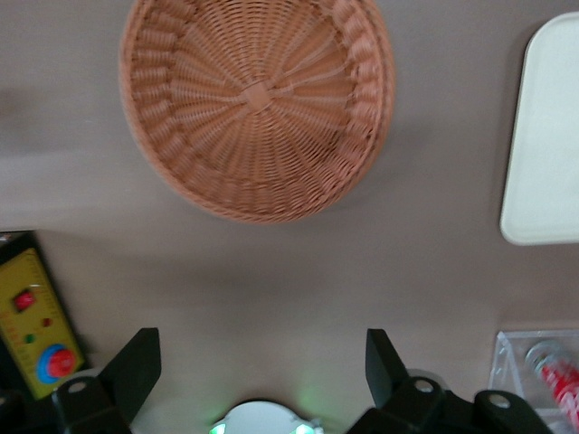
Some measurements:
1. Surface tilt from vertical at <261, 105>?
89 deg
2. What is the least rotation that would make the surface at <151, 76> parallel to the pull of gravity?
31 deg
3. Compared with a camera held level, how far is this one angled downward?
66 deg
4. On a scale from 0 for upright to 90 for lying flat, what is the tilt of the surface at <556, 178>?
89 deg
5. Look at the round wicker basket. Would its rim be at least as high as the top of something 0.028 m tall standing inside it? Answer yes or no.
yes
